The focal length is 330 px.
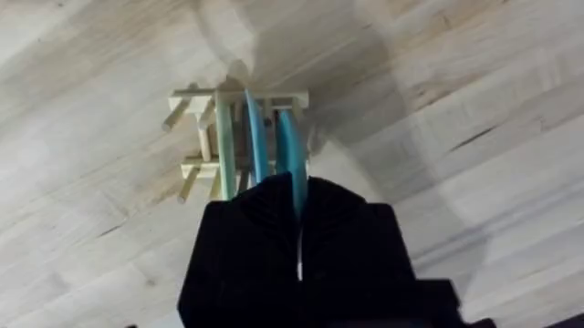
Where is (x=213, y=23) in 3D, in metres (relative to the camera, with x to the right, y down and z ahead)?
(-0.071, -0.117, 0.287)

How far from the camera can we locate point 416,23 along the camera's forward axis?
296mm

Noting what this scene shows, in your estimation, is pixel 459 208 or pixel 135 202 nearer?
pixel 135 202

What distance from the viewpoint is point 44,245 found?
1.227 ft

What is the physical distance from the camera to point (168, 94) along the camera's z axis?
1.020ft

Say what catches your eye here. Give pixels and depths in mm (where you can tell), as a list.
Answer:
- teal plate [289,155]
- pale wooden dish rack [205,137]: 321 mm

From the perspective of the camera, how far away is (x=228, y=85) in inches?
12.20

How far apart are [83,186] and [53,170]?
0.031m

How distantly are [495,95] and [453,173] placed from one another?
0.090m

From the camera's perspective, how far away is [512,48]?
1.021 ft

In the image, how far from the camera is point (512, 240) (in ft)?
1.343

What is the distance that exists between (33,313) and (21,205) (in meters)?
0.163

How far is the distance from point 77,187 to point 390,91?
0.332 m

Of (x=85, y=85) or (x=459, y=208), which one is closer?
(x=85, y=85)

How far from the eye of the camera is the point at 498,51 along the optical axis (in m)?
0.311

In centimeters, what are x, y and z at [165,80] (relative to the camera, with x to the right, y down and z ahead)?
(-11.9, -7.2, 30.5)

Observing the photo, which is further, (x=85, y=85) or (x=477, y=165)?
(x=477, y=165)

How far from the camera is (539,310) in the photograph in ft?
1.527
